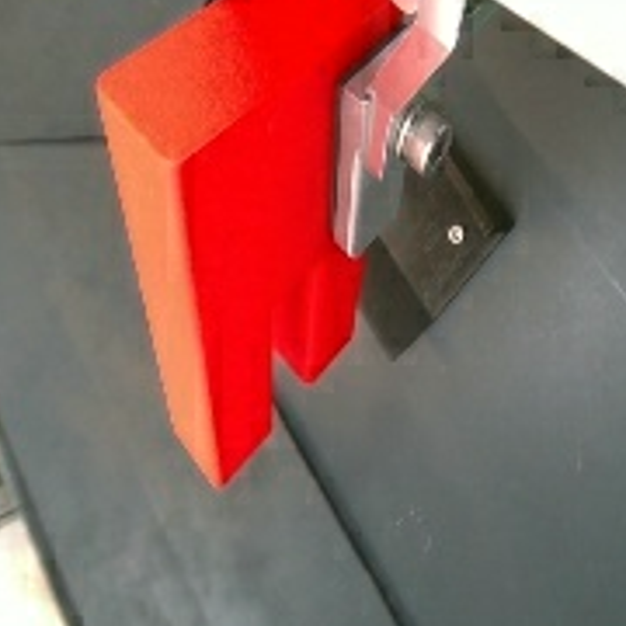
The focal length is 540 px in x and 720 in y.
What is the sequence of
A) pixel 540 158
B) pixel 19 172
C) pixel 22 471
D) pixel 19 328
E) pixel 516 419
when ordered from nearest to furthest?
pixel 540 158, pixel 516 419, pixel 22 471, pixel 19 328, pixel 19 172

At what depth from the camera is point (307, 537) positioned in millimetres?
454

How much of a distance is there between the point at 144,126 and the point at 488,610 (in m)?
0.406

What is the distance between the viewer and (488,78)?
1.223 feet

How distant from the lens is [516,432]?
39.0cm

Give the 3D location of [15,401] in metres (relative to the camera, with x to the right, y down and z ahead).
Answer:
(-0.257, 0.058, 0.461)

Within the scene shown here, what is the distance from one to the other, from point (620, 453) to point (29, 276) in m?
0.490

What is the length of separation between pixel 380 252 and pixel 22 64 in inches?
14.32

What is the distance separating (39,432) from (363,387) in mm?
276

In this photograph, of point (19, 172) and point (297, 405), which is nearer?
point (297, 405)

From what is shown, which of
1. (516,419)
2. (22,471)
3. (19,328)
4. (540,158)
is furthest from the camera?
(19,328)

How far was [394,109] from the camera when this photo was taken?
0.342 feet

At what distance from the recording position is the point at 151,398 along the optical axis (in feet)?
1.550

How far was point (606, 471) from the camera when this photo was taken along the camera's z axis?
0.364m

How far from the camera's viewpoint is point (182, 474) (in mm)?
458

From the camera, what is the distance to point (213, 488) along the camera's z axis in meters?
0.457

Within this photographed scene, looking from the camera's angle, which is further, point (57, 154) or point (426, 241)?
point (57, 154)

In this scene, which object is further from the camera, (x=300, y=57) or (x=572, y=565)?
(x=572, y=565)

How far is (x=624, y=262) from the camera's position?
346 mm

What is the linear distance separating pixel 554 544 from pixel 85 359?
1.283 feet

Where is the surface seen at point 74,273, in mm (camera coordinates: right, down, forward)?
(-222, -28, 497)

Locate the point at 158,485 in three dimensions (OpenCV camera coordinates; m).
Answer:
(-0.129, 0.108, 0.454)

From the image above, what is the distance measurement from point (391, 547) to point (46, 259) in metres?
0.365
